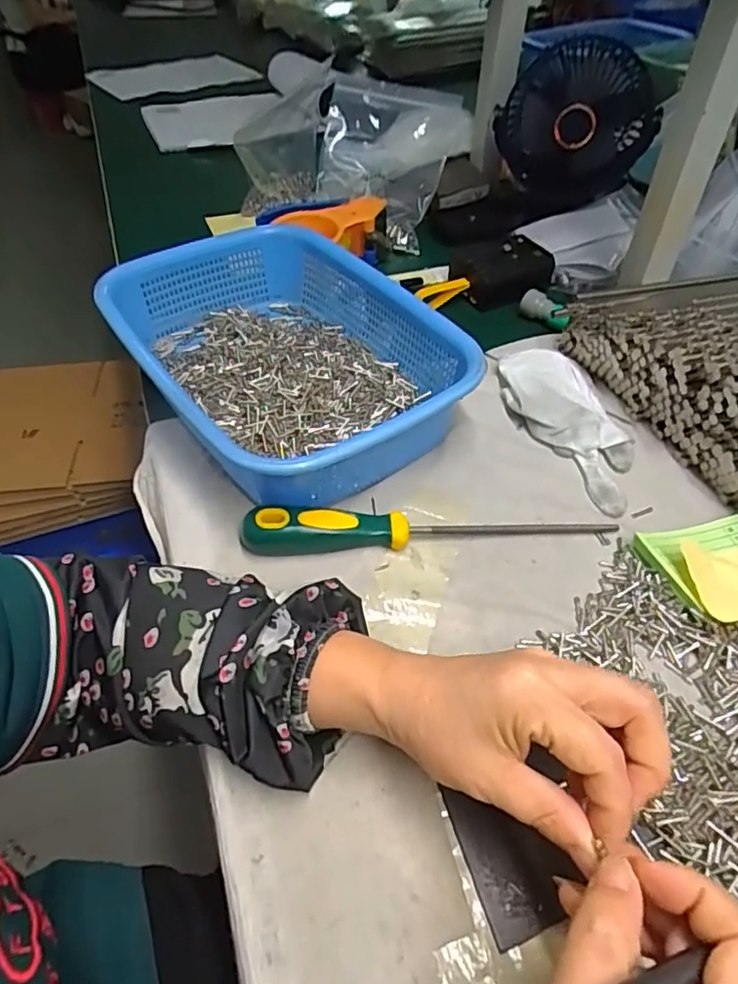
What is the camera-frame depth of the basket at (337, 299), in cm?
47.6
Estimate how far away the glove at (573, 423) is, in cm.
47.3
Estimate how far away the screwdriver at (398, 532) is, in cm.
39.0
